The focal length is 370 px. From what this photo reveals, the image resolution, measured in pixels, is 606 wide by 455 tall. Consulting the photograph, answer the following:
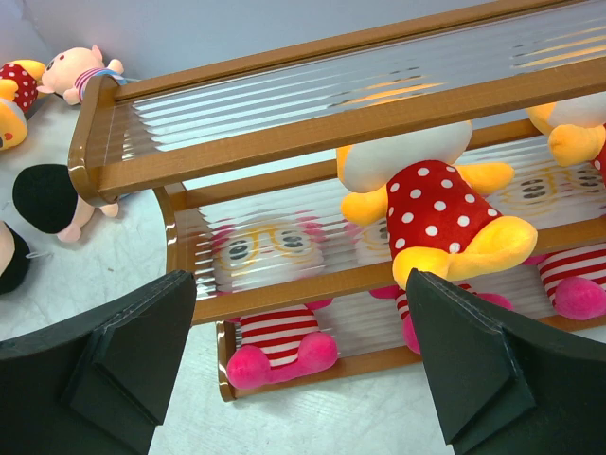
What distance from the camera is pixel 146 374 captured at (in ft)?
0.356

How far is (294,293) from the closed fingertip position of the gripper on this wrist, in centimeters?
17.0

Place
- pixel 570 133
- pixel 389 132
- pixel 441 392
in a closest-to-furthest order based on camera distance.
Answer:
1. pixel 441 392
2. pixel 389 132
3. pixel 570 133

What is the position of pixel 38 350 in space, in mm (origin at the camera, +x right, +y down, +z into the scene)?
(-50, 23, 69)

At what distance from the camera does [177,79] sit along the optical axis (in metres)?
0.270

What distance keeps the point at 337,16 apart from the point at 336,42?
0.992 feet

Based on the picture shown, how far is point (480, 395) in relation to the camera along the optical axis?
0.292ft

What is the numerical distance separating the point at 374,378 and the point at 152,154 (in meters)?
0.334

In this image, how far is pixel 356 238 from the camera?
415 millimetres

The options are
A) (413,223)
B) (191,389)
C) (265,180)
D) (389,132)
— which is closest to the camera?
(389,132)

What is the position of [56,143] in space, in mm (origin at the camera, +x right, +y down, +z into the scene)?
(-470, -159, 708)

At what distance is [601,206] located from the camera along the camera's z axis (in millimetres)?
322

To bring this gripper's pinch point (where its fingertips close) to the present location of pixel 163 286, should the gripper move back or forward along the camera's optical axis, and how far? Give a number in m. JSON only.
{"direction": "back", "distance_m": 0.026}

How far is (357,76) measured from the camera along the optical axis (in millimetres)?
252

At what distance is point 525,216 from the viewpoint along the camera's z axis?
39.8 centimetres

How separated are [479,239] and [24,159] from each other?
79.7 cm

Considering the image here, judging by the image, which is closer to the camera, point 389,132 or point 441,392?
point 441,392

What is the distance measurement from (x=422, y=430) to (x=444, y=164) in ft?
0.909

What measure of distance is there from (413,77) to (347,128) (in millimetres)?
67

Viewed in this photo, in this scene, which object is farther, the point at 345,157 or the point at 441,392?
the point at 345,157

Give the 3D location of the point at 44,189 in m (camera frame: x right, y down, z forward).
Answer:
(-0.363, -0.052, 0.521)

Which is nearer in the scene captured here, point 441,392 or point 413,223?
point 441,392

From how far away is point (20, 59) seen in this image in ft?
2.461

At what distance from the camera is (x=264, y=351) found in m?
0.367

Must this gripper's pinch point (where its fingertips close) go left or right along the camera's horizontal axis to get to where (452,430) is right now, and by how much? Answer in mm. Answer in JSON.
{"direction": "right", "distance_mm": 47}

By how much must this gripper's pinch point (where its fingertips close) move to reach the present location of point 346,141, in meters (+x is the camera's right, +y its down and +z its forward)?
(0.030, -0.069, 0.073)

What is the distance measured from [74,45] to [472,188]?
84.1 cm
